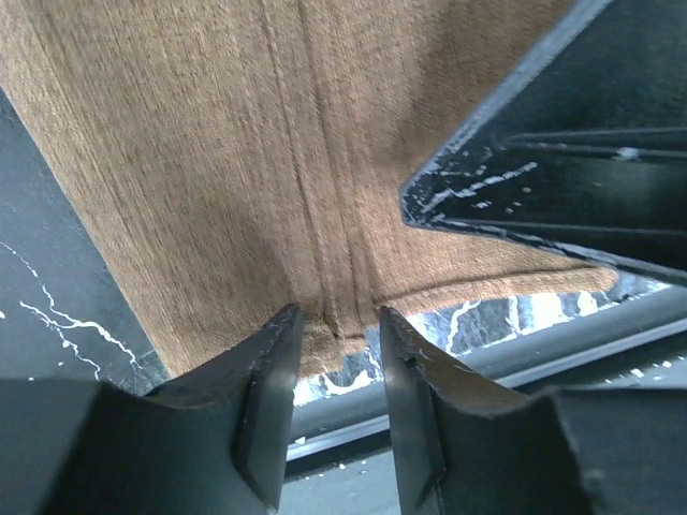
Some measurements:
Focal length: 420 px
<question>Depth-wise, which is further back, the spot at (379, 172) or the spot at (324, 468)?</question>
<answer>The spot at (324, 468).</answer>
<question>The spot at (542, 120) or the spot at (126, 152), which one's closer?</question>
<answer>The spot at (542, 120).</answer>
<question>How far off is the spot at (287, 210) from whoever took this picture?</question>
<answer>5.3 inches.</answer>
<question>Depth reading at the spot at (400, 386)?</question>
<answer>4.1 inches.</answer>
<question>Camera-to-spot at (465, 353) range?</question>
<answer>7.1 inches.</answer>
<question>Please compute the straight-line distance between the spot at (400, 386) and the spot at (287, 210).</question>
<answer>2.6 inches.</answer>
